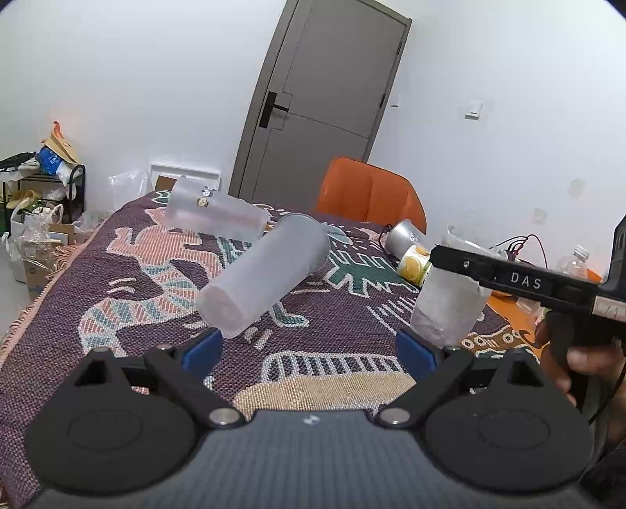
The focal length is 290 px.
Input: Using depth, how far is pixel (78, 163) from the purple woven cloth located at (129, 298)? A rough figure will do.
Output: 65 inches
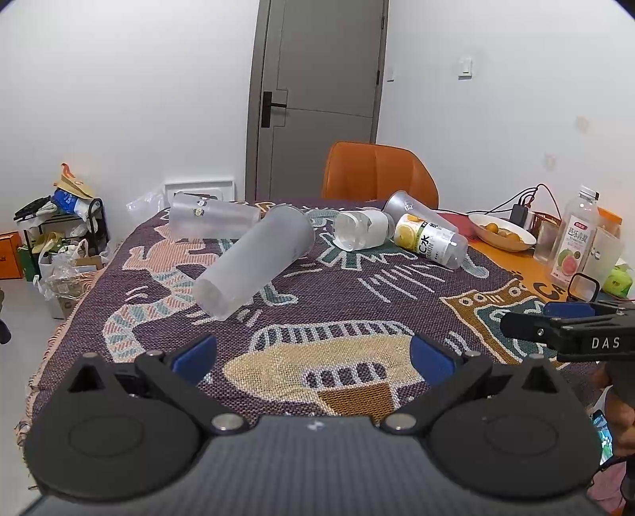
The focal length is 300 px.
Input: Using depth, how far is the white-labelled cup located at (359, 230) from the large frosted cup located at (254, 258)? A rough figure will do.
Output: 8 inches
